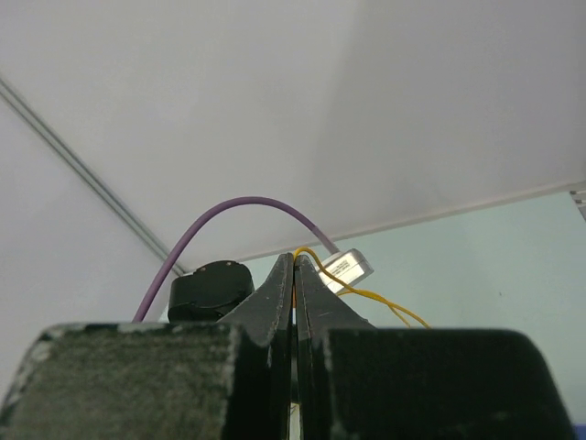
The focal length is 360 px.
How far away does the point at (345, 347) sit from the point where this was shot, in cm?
3.3 cm

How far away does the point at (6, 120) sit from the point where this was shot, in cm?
87.1 cm

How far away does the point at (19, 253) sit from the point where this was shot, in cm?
83.5 cm

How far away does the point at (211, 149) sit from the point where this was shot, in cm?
87.9 cm

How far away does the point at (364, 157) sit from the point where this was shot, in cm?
81.1 cm

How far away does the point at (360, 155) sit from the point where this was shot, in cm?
81.0 cm

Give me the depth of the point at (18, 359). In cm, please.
79.2 cm

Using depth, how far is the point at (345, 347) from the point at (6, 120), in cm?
113.4 cm

